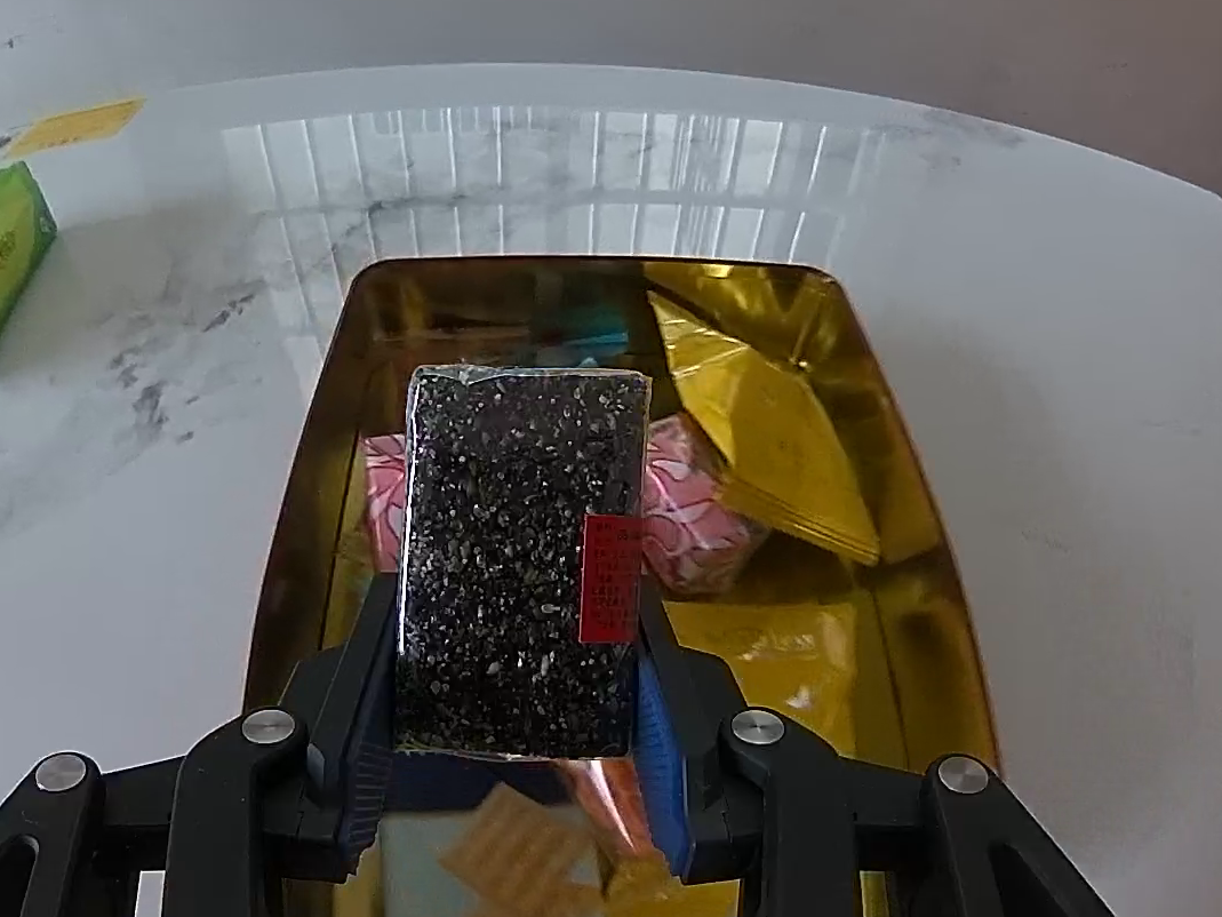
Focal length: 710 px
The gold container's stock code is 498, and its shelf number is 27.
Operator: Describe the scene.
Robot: A black gripper with blue pads holds a dark, speckled, clear-wrapped pack over a shiny gold container. Inside the container are various wrapped items, some of them gold and some pink. The container sits on a glossy white marbled table with a curved edge.
Operator: How wide is the black speckled snack pack located at 518,551 from the gripper's point of view? I need it in centimeters. Return JSON.
Robot: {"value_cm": 3.3}
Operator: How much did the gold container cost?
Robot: Can't tell from the photo
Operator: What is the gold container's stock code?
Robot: The gold container's stock code is 498.
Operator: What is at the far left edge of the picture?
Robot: Part of a green package
